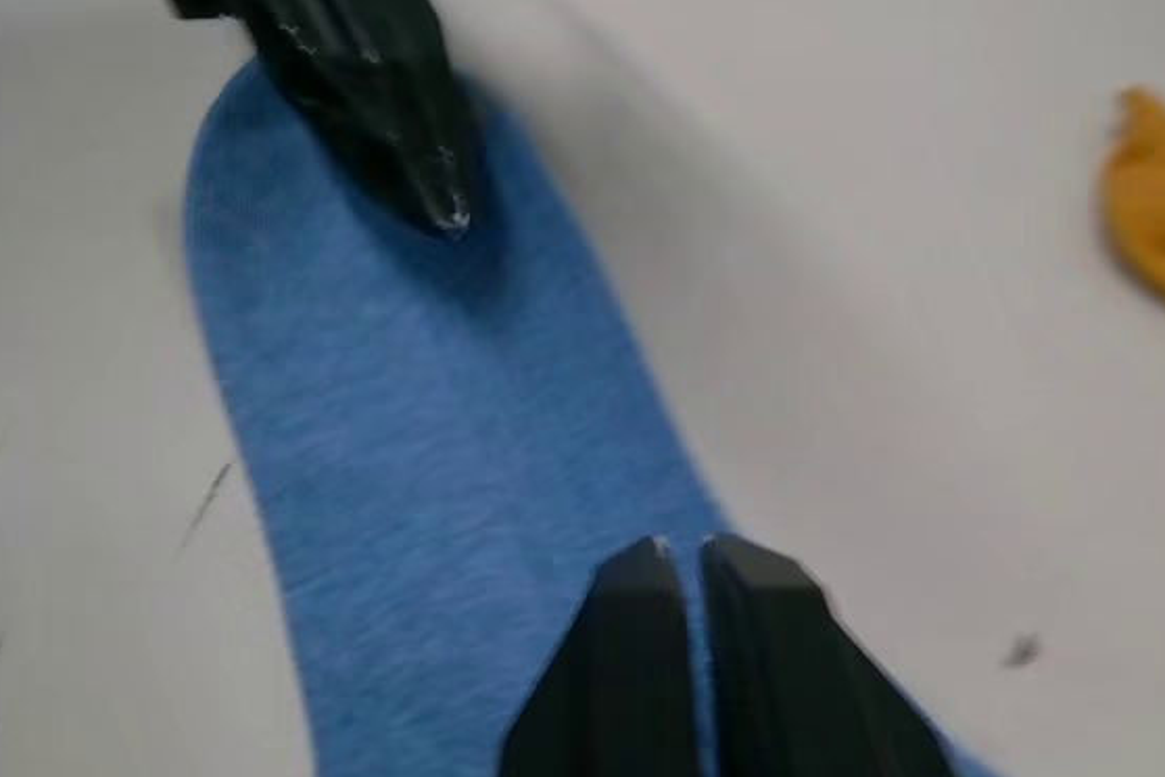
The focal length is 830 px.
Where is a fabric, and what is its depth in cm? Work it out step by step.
Pixel: (456, 433)
Endpoints: (268, 534), (694, 476)
Apparent size = √((694 - 268)² + (534 - 476)²) = 430 px
Actual size ≈ 7.6 cm
Distance = focal length · actual size / apparent size = 830 · 7.6 / 430 = 14.7 cm
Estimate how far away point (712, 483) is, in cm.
15.9
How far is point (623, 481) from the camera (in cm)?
14.5
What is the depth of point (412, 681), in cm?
12.5
